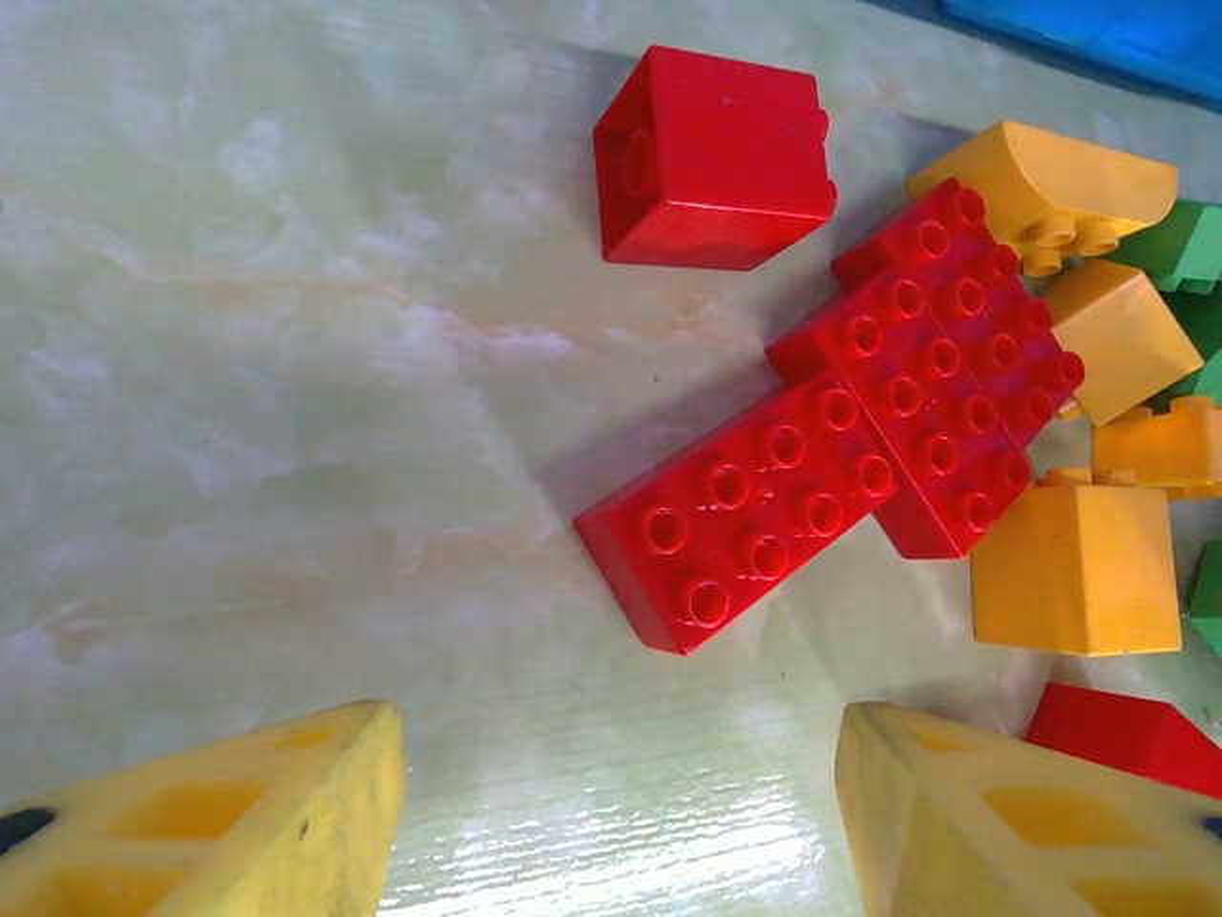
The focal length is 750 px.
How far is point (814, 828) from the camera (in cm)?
16.9
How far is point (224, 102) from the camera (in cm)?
14.1
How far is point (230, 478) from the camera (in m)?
0.134
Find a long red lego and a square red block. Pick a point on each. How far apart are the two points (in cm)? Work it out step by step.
Long red lego: at (697, 539), depth ≈ 14.6 cm
Square red block: at (711, 161), depth ≈ 14.3 cm
Gap across the image ≈ 7.2 cm
Depth gap = 14.6 - 14.3 = 0.3 cm
Distance = √(gap across the image² + depth gap²) = √(7.2² + 0.3²) = 7.2 cm
